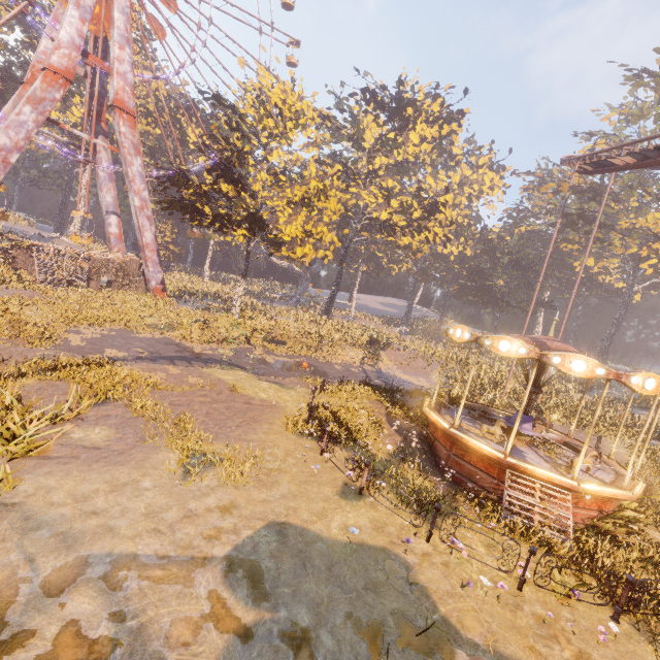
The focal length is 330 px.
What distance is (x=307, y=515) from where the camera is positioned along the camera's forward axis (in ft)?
25.5

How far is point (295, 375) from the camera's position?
2094 centimetres

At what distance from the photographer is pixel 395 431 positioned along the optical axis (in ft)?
46.9

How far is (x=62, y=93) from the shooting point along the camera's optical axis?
937 inches

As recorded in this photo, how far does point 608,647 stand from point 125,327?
83.7ft

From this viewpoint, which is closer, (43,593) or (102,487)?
(43,593)

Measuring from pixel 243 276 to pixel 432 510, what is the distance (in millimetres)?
23683

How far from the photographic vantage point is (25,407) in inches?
303

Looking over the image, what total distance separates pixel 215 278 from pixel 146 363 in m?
62.4

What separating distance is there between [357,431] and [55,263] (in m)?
28.4

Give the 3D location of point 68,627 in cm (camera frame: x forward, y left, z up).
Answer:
(444, 352, -400)

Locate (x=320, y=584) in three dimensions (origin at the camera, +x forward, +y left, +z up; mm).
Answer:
(6035, 179, -4649)

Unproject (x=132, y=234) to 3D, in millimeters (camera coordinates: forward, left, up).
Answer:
(70062, 41928, 20252)

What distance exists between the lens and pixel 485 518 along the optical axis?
395 inches

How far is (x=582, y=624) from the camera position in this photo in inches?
261

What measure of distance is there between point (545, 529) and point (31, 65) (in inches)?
1721

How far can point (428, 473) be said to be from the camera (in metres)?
12.2

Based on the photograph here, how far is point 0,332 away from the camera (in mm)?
14711

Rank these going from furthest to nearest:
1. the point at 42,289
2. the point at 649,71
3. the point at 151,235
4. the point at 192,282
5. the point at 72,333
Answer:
the point at 192,282, the point at 649,71, the point at 151,235, the point at 42,289, the point at 72,333

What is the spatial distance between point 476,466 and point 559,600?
4643 mm

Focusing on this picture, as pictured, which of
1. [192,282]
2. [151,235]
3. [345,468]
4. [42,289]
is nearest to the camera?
[345,468]

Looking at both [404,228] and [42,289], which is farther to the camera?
[404,228]
